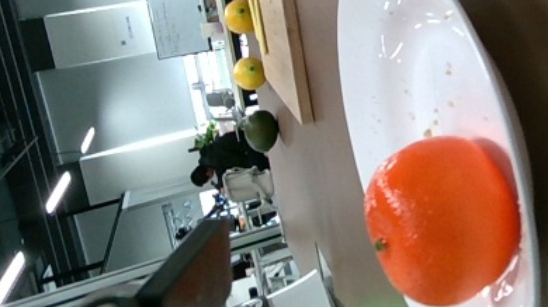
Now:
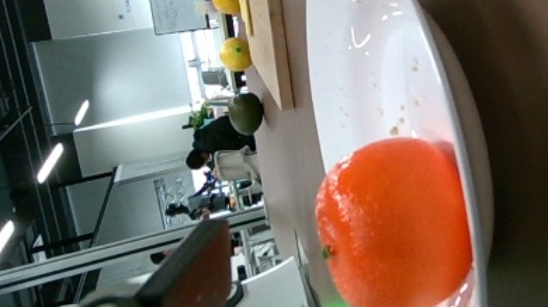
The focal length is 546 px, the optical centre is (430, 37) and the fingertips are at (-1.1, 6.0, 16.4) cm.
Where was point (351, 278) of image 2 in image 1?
[405, 266]
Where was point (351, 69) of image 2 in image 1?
[383, 77]
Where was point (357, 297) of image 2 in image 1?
[411, 284]
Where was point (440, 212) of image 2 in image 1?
[485, 202]
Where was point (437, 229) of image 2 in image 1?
[483, 217]
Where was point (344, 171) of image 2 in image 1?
[392, 169]
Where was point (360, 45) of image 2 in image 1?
[392, 54]
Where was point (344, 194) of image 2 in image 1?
[395, 188]
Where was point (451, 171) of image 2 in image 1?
[492, 164]
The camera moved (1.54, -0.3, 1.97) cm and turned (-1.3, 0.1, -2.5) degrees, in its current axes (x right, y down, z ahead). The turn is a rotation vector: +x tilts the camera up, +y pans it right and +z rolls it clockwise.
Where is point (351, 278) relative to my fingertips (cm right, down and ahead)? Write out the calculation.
In image 1: (405, 266)
Lens distortion: small
Corrected for the turn = (405, 266) rotated by (1.3, -0.1, 2.5) degrees = (395, 250)
Disparity in x = 395 − 351 = 44 px
Pixels from centre = 395 − 430 = -35 px
Depth = (focal length × move right − pixels from centre × move ahead) ÷ disparity = (546 × 1.54 − (-35) × 1.97) ÷ 44 = (840.84 − (-68.95)) ÷ 44 = 909.79 ÷ 44 = 20.7 cm
Right of the camera = (x − centre x) × depth ÷ focal length = (351 − 430) × 20.7 ÷ 546 = -3.0 cm
Down from the camera = (y − centre y) × depth ÷ focal length = (278 − 37) × 20.7 ÷ 546 = 9.1 cm
Offset = (right, down, depth) − fingertips = (-3.0, 9.1, 20.7) − (-1.1, 6.0, 16.4) = (-1.9, 3.1, 4.3) cm
Between the fingers? no
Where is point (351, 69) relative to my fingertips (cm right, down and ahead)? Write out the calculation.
In image 1: (383, 77)
Lens distortion: small
Corrected for the turn = (383, 77) rotated by (1.3, -0.1, 2.5) degrees = (381, 62)
Disparity in x = 381 − 351 = 30 px
Pixels from centre = 381 − 430 = -49 px
Depth = (focal length × move right − pixels from centre × move ahead) ÷ disparity = (546 × 1.54 − (-49) × 1.97) ÷ 30 = (840.84 − (-96.53)) ÷ 30 = 937.37 ÷ 30 = 31.2 cm
Right of the camera = (x − centre x) × depth ÷ focal length = (351 − 430) × 31.2 ÷ 546 = -4.5 cm
Down from the camera = (y − centre y) × depth ÷ focal length = (69 − 37) × 31.2 ÷ 546 = 1.8 cm
Offset = (right, down, depth) − fingertips = (-4.5, 1.8, 31.2) − (-1.1, 6.0, 16.4) = (-3.4, -4.2, 14.8) cm
Between the fingers? no
